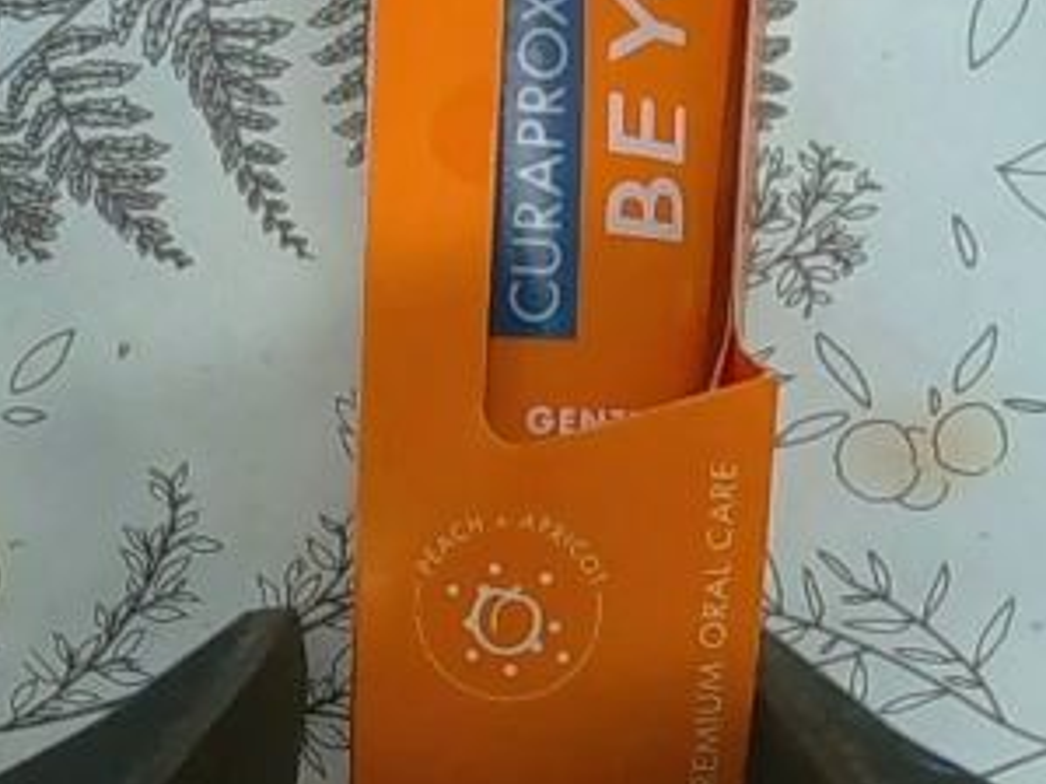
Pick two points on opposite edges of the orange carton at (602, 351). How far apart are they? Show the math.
Real span ~ 3.5 cm
Edge pixels: (367, 346), (748, 355)
Apparent span = sqrt((748 - 367)**2 + (355 - 346)**2) = 381 px
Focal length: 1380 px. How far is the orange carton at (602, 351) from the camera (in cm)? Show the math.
Depth = focal length * real span / apparent span = 1380 * 3.5 / 381 = 12.7 cm
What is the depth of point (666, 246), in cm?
12.4
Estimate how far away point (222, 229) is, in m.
0.147
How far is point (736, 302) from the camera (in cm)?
12.6
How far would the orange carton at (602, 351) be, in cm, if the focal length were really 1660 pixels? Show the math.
Depth = focal length * real span / apparent span = 1660 * 3.5 / 381 = 15.2 cm
